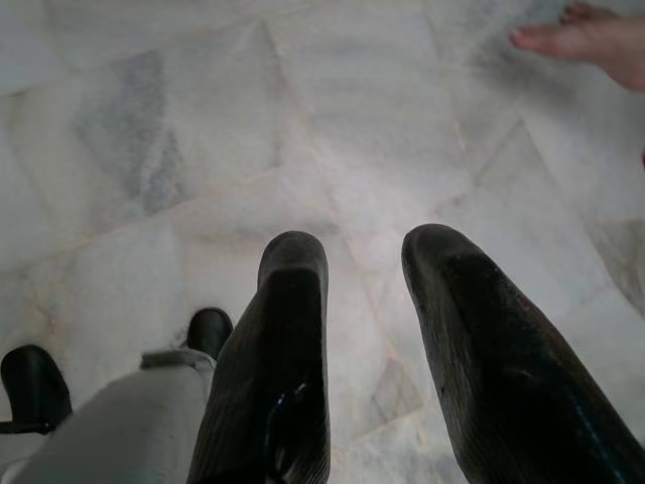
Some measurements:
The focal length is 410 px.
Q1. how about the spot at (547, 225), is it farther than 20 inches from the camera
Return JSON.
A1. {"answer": true}

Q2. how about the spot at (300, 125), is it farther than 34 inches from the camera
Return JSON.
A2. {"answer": false}

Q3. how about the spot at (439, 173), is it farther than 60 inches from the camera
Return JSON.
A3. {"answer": false}

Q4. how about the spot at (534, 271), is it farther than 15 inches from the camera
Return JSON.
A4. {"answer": true}

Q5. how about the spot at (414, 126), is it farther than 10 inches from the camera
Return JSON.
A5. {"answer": true}

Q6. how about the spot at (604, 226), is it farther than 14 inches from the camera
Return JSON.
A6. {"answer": true}

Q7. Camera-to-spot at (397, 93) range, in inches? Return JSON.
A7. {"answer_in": 27.3}

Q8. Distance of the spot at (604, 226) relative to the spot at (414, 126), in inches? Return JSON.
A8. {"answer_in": 15.8}

